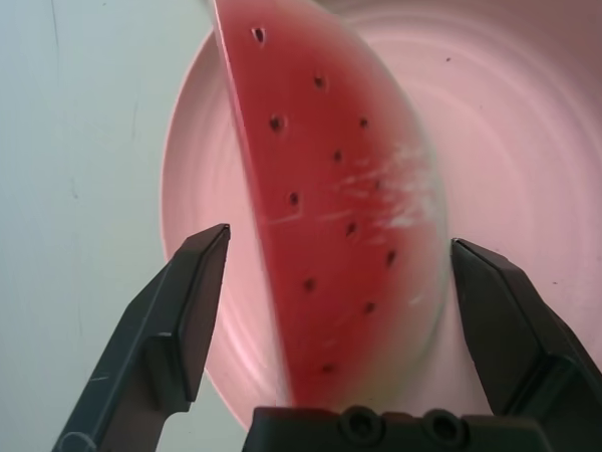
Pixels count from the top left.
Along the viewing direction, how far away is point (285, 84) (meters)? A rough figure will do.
Maybe 0.09 meters.

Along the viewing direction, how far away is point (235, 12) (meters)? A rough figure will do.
Maybe 0.09 meters.

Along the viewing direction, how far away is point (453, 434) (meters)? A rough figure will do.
Maybe 0.06 meters.

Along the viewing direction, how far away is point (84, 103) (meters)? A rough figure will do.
Maybe 0.26 meters.

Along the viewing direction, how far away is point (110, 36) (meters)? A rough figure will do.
Maybe 0.23 meters.

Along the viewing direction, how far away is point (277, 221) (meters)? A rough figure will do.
Maybe 0.09 meters.

